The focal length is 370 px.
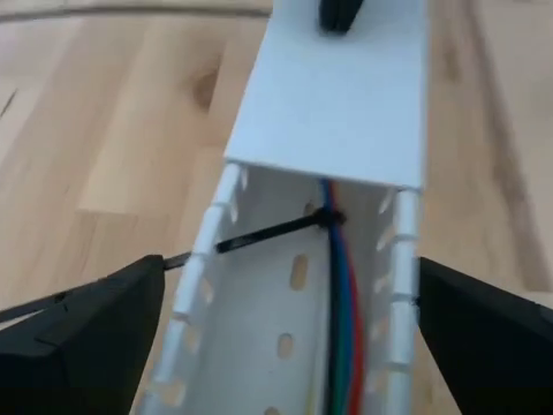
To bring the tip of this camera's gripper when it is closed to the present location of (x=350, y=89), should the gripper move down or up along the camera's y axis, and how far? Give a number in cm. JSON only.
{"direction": "up", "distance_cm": 5.9}

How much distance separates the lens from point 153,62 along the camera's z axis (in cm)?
20.1

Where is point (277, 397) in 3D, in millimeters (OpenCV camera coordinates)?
(0, 60, 118)

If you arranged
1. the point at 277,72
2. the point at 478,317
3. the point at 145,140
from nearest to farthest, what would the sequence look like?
the point at 478,317 < the point at 277,72 < the point at 145,140

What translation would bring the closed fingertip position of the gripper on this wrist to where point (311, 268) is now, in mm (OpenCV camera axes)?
(8, 2, 30)

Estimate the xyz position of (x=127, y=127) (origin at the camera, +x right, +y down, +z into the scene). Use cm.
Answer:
(-7.4, -3.9, 18.0)

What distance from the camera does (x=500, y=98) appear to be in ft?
0.601

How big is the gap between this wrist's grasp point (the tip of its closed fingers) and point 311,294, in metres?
0.028

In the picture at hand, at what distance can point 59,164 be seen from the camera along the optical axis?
169 millimetres

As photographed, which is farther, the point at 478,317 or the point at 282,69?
the point at 282,69

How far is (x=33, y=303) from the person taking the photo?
5.35 inches

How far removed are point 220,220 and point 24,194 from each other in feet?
0.365

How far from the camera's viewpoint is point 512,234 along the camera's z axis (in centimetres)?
15.1

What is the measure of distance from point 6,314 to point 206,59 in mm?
151

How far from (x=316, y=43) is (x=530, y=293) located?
120 millimetres

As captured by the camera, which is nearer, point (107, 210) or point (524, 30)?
point (107, 210)

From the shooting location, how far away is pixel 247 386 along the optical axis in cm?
11.9

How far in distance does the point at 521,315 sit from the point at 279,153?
0.070 meters

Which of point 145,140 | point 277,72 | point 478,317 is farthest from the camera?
point 145,140

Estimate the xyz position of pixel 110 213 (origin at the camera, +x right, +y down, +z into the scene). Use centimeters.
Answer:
(-7.1, 0.3, 15.6)

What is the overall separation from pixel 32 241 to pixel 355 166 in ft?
0.437

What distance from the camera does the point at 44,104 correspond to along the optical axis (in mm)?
189

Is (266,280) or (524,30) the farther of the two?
(524,30)

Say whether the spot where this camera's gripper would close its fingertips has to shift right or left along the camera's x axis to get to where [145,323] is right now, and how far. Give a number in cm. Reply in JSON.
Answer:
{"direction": "left", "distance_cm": 3.6}

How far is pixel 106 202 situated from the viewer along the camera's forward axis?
0.159m

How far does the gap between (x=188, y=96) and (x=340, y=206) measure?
98mm

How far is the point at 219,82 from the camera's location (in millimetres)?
191
